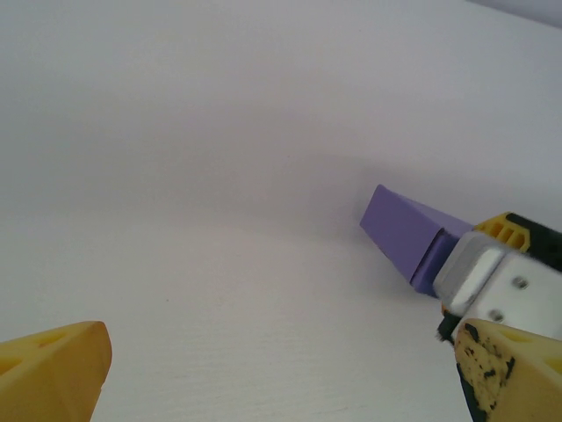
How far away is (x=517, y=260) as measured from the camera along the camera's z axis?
15.3 centimetres

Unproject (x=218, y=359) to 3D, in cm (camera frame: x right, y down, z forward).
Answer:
(-4.4, 10.9, 25.3)

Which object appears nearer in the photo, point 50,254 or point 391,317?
point 50,254

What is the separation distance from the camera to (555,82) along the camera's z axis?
0.501 m

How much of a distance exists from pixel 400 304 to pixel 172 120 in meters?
0.262

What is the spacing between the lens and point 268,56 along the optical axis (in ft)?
1.147

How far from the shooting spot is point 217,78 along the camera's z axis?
0.323 m

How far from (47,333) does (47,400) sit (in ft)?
0.058

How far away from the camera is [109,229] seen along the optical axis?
256 mm

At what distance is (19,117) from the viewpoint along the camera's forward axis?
0.259 metres

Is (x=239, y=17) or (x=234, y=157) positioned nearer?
(x=234, y=157)

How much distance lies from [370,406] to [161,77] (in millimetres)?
331

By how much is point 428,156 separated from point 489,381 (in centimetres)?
33.7

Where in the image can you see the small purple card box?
(399, 230)

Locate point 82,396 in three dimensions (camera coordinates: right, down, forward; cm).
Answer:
(-4.7, 4.4, 8.2)

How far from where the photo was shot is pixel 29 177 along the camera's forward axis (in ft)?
0.816

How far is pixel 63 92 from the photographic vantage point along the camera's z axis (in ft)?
0.900

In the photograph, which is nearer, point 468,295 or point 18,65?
point 468,295
